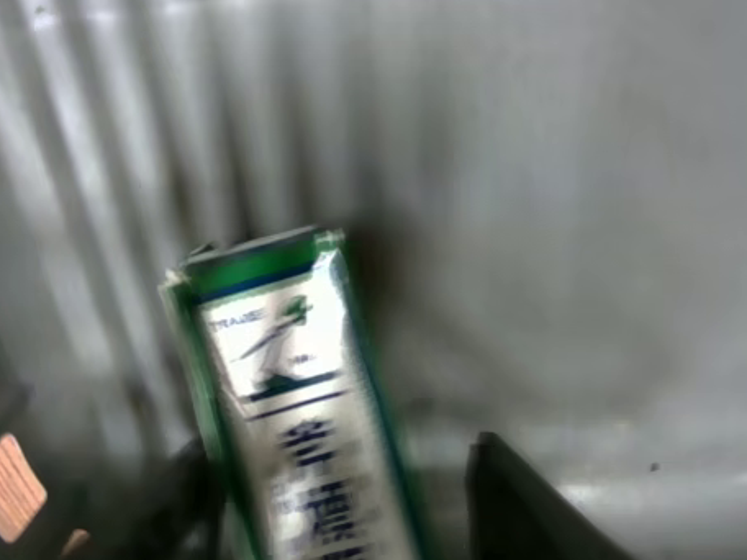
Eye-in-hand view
Prompt: how much left or right till im lined up with the green packet @ (x=292, y=413)
Response: Best guess: 0.8 cm to the left.

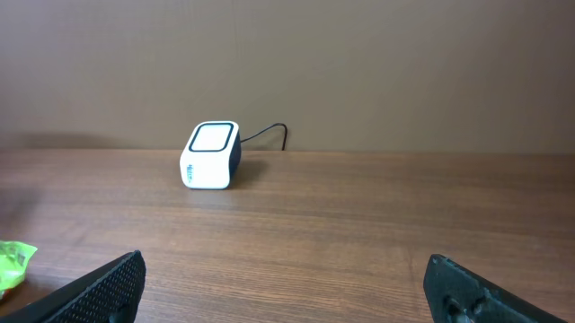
Prompt: how much left or right till im lined up with the green packet @ (x=16, y=251)
Response: Best guess: 29.6 cm to the left.

